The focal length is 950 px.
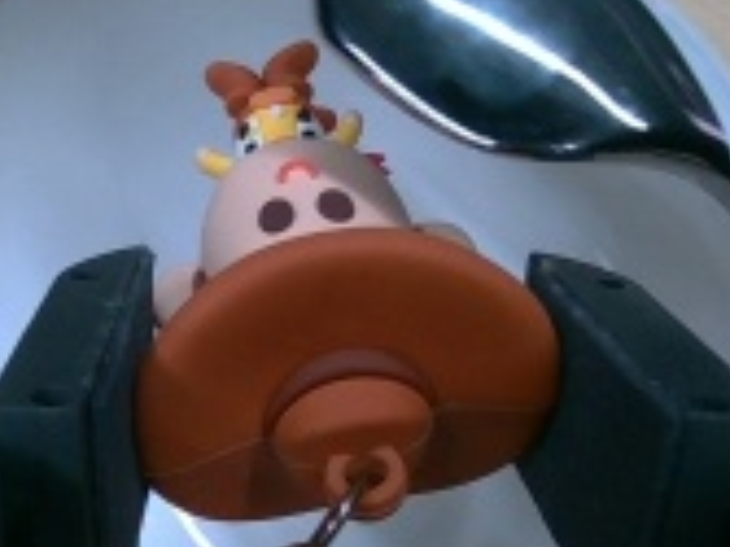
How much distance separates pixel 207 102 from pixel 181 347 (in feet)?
0.273

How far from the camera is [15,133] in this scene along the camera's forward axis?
14.9 centimetres

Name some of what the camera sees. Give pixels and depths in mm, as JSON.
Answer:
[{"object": "small cow figurine keychain", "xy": [321, 330], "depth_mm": 89}, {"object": "shiny metal bowl", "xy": [561, 59], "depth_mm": 94}]

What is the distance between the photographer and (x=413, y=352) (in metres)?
0.092

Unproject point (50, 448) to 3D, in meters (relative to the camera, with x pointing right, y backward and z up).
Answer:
(-0.025, -0.073, -0.014)

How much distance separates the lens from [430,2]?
96mm

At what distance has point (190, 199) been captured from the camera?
0.176 metres

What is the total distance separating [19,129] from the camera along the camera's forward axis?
0.490 feet

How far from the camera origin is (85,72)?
14.9cm

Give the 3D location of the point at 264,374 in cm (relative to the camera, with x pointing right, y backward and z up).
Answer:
(-1.0, -9.1, -1.0)

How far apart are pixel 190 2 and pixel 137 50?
1.3 centimetres

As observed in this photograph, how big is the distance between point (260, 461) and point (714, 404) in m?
0.043

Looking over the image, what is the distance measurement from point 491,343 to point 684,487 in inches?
0.89

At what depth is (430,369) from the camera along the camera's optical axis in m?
0.093

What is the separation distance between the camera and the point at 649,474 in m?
0.080
